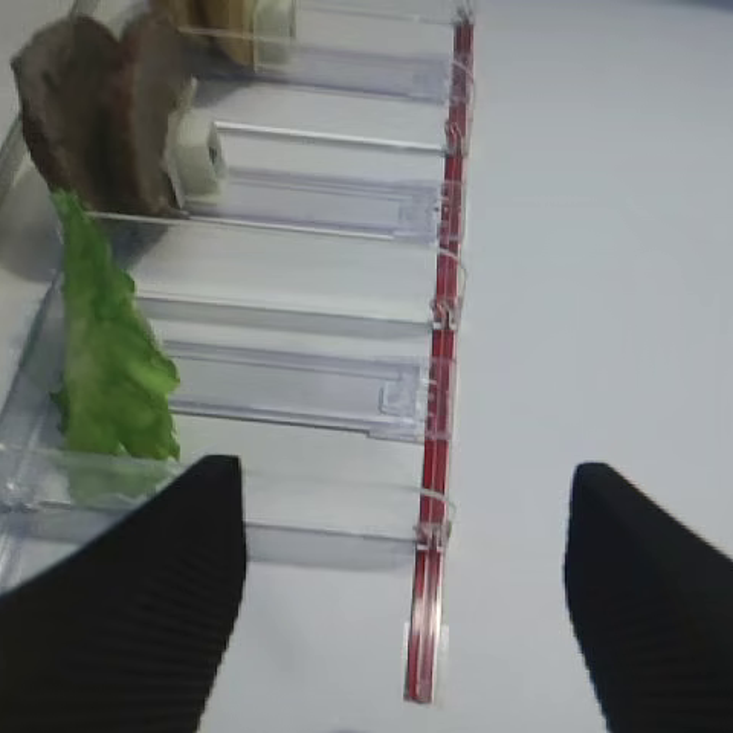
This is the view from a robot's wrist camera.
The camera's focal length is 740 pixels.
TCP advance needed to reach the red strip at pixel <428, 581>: 13.6 centimetres
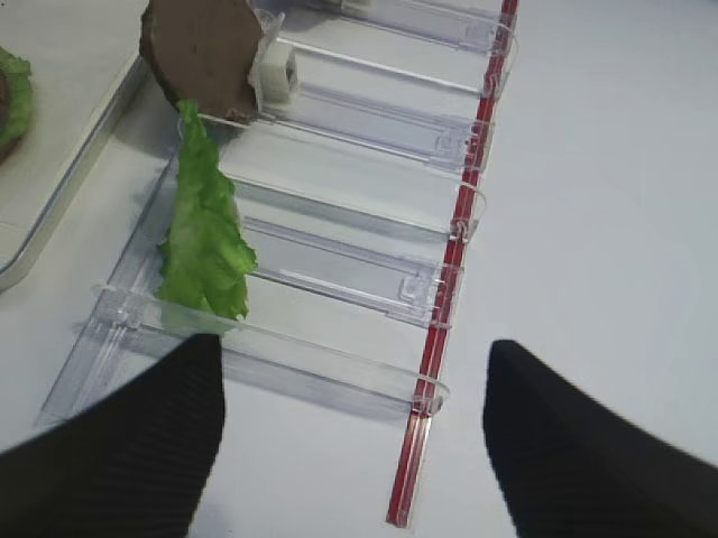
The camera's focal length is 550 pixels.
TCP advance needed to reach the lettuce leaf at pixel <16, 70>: 25.2 centimetres
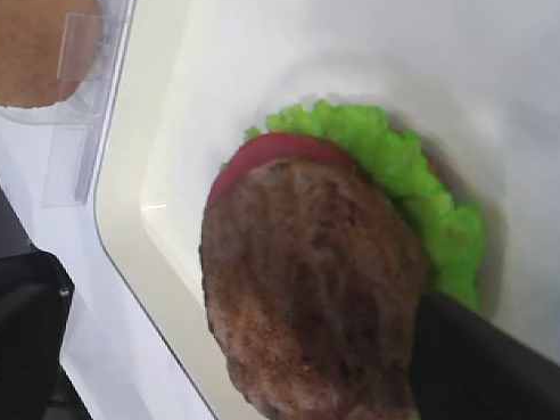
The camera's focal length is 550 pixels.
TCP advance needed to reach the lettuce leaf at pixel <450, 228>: 3.7 centimetres
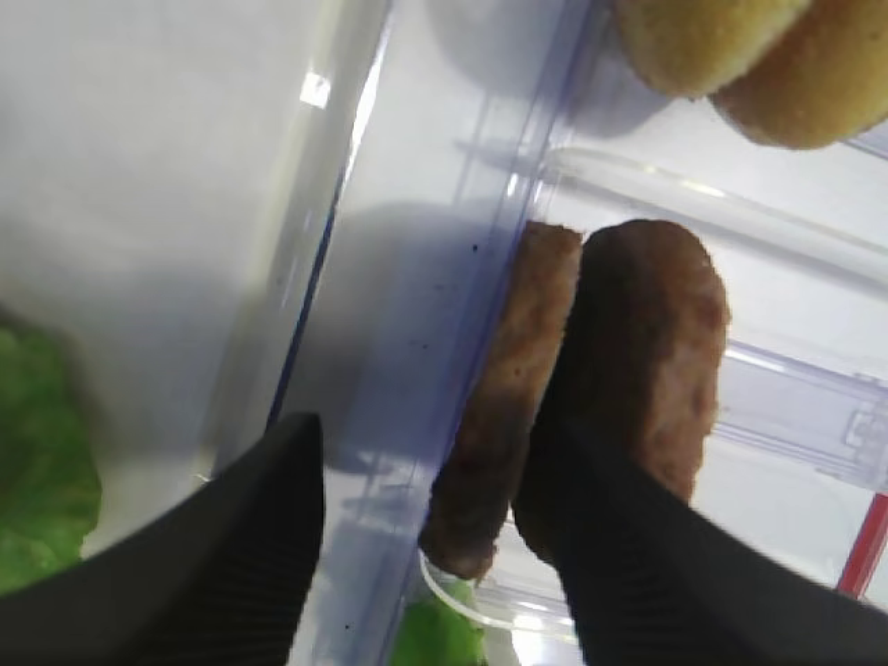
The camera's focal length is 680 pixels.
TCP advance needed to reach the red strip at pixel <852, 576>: 9.9 centimetres
